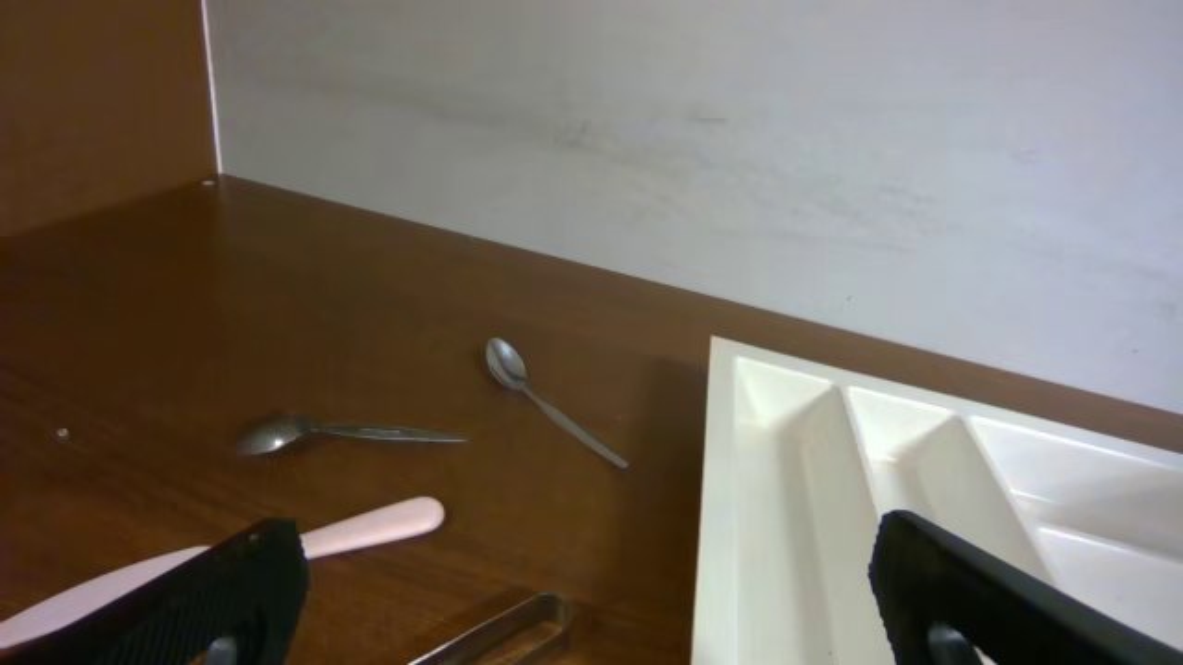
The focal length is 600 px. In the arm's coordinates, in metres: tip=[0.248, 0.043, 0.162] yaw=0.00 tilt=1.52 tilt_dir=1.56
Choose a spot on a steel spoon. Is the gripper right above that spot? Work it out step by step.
Steel spoon: pixel (503, 359)
Spot straight below the gripper: below the image
Gap right in the image ≈ -0.037 m
Gap up in the image ≈ 0.311 m
Image right, in the arm's axes = (cos(yaw), sin(yaw)) = (cos(0.00), sin(0.00)) = (1.000, 0.000)
Image up, in the arm's axes = (-sin(yaw), cos(yaw)) = (0.000, 1.000)
Move = gap right · image right + gap up · image up = -0.037 · (1.000, 0.000) + 0.311 · (0.000, 1.000) = (-0.037, 0.311) m
Goal = tip + move = (0.248, 0.043) + (-0.037, 0.311) = (0.211, 0.354) m
Length of the move = √((-0.037)² + 0.311²) = 0.313 m
Lined up (within 0.02 m)? 0.313 ≥ 0.02, so no
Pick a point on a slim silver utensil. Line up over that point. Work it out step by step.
Slim silver utensil: pixel (285, 427)
Spot straight below the gripper: below the image
Gap right in the image ≈ -0.148 m
Gap up in the image ≈ 0.204 m
Image right, in the arm's axes = (cos(yaw), sin(yaw)) = (cos(0.00), sin(0.00)) = (1.000, 0.000)
Image up, in the arm's axes = (-sin(yaw), cos(yaw)) = (0.000, 1.000)
Move = gap right · image right + gap up · image up = -0.148 · (1.000, 0.000) + 0.204 · (0.000, 1.000) = (-0.148, 0.204) m
Goal = tip + move = (0.248, 0.043) + (-0.148, 0.204) = (0.100, 0.247) m
Length of the move = √((-0.148)² + 0.204²) = 0.252 m
Already lined up (within 0.02 m)? 0.252 ≥ 0.02, so no
